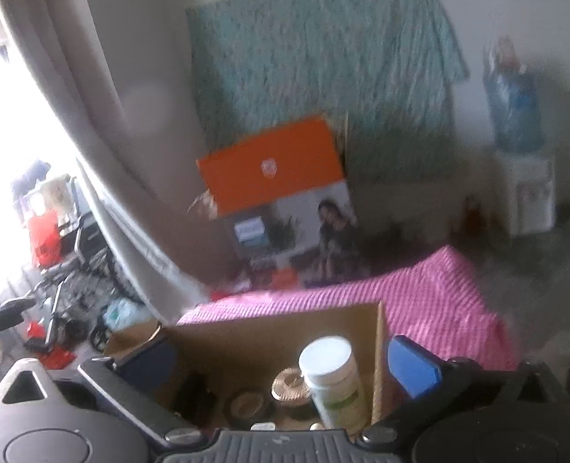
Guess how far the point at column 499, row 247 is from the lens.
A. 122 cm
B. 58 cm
A. 122 cm
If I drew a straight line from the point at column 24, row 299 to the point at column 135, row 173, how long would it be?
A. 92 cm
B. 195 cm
A. 92 cm
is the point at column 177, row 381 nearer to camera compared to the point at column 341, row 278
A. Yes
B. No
A. Yes
